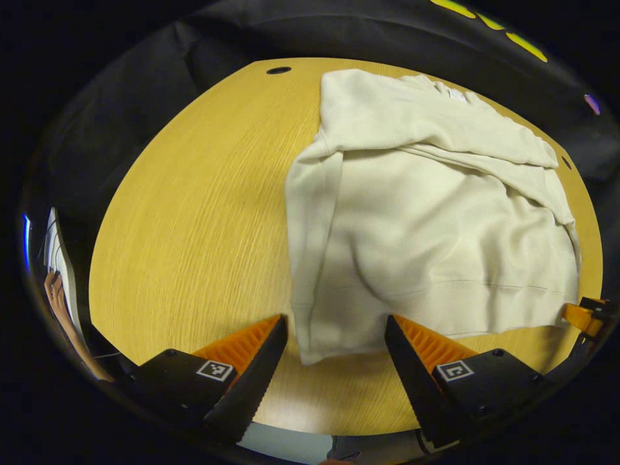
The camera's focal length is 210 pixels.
1. What's the camera depth reading for the spot at (189, 343)?
0.138 m
2. Tell me the distance from the viewpoint to the spot at (409, 228).
0.144 m
3. Along the viewing direction, how far away is the spot at (418, 345)?
0.083 m
4. Along the viewing direction, how far away is the spot at (418, 256)?
0.136 m
5. Determine whether the spot at (300, 315) is positioned at a distance of less than 0.09 m from the camera.
no
6. What's the distance to the spot at (446, 299) from the camera position?
0.128 m
7. how far is it the spot at (418, 256) to the spot at (446, 299)
0.048 m
8. What's the camera's distance to the spot at (353, 289)?
0.142 m
